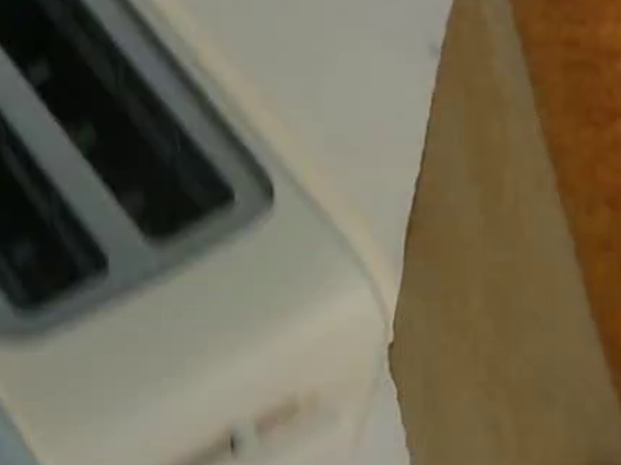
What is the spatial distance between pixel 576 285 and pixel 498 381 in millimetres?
37

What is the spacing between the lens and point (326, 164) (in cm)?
59.8

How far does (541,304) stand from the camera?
13.3 cm

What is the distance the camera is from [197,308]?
0.367 m

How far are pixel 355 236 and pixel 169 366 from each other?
7.1cm

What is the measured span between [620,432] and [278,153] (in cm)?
28.9

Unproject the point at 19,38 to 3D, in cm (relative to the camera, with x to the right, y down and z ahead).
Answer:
(-9.5, -6.4, 42.3)

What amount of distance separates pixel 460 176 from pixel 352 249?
0.726 feet

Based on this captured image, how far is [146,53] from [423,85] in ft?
0.805

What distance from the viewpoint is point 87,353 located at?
356mm

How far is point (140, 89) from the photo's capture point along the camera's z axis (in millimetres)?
404

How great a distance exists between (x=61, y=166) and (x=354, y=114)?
25.1 cm

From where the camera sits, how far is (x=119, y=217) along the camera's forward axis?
14.91 inches

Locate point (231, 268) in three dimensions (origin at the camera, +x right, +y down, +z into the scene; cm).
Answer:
(-2.2, 1.0, 37.5)

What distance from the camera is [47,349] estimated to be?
354 millimetres

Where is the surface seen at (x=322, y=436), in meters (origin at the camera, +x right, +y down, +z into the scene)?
(0.003, 0.061, 0.394)

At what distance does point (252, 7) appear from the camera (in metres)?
0.639

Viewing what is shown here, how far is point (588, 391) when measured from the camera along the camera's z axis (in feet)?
0.395
